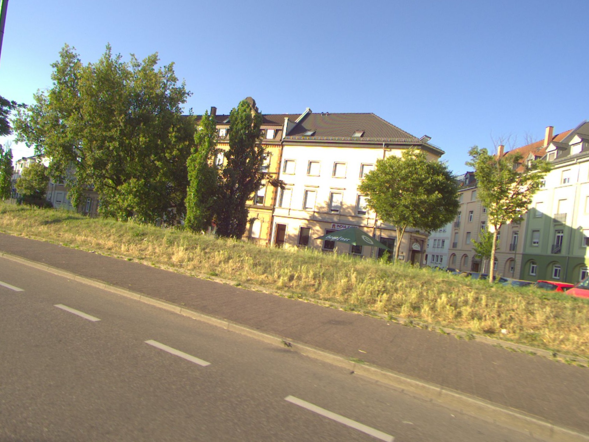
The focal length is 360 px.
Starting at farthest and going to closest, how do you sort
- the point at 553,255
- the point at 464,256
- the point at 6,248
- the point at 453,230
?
the point at 453,230
the point at 464,256
the point at 553,255
the point at 6,248

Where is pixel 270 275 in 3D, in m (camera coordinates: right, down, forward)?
(-0.63, 1.38, 9.48)

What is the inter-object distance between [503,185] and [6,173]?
1354 inches

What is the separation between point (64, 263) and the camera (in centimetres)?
845

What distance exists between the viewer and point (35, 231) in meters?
13.3

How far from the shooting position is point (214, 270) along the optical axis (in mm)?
9945

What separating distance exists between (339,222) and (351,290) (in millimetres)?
26389

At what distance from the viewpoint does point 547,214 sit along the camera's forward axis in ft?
141

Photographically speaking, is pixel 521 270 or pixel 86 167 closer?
pixel 86 167

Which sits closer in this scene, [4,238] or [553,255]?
[4,238]

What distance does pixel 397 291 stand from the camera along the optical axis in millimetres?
8683

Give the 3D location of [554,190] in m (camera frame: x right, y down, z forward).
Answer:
(29.18, -3.22, 42.49)

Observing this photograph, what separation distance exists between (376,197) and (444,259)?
4837 centimetres

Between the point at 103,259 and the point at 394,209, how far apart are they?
15.8 metres

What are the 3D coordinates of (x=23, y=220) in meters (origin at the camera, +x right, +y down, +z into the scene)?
(-11.68, 0.00, 15.06)

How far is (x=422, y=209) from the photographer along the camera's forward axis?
19.8 m

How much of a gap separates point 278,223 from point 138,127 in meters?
18.8

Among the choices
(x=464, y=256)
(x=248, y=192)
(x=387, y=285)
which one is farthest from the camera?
(x=464, y=256)

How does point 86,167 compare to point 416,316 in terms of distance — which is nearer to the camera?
point 416,316

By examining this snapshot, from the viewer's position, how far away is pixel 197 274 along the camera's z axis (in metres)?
9.59

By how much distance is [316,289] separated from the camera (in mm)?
8822

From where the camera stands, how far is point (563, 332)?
706cm

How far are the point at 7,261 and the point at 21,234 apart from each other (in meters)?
5.83
